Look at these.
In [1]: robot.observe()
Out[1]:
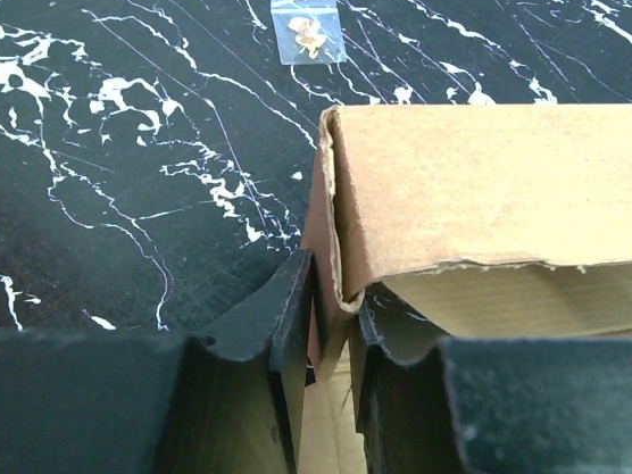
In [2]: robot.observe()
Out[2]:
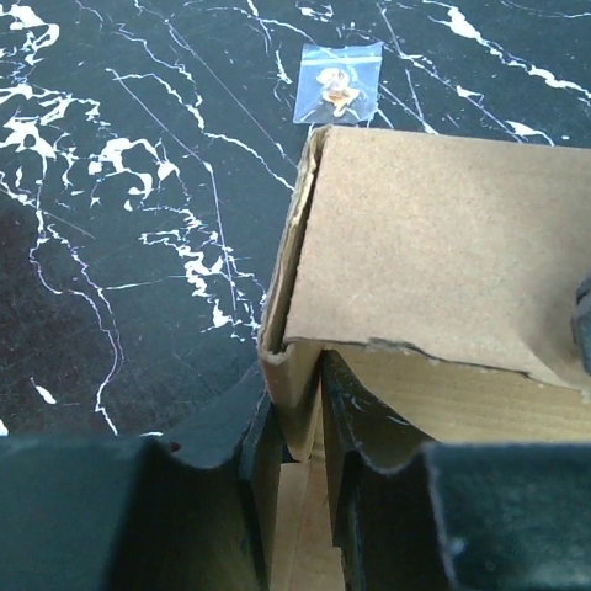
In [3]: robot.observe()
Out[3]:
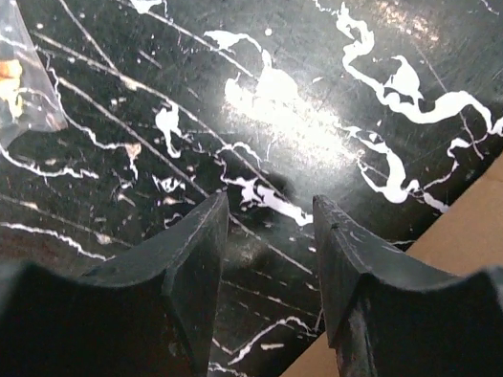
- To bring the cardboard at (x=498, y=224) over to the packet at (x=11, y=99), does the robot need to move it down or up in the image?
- up
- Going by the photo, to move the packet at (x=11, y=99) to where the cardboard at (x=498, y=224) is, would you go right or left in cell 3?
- right
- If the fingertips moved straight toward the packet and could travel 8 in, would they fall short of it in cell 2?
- no
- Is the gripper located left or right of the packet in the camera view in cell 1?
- right
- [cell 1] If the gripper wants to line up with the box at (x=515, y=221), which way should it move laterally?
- right
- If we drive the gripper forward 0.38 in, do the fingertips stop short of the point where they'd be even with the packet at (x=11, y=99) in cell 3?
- yes
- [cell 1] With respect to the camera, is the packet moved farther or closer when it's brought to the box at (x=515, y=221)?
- closer
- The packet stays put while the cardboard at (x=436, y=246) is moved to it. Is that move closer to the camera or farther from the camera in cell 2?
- farther
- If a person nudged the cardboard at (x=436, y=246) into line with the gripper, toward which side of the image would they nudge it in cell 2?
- left
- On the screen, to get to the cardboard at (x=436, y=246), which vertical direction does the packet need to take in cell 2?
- down
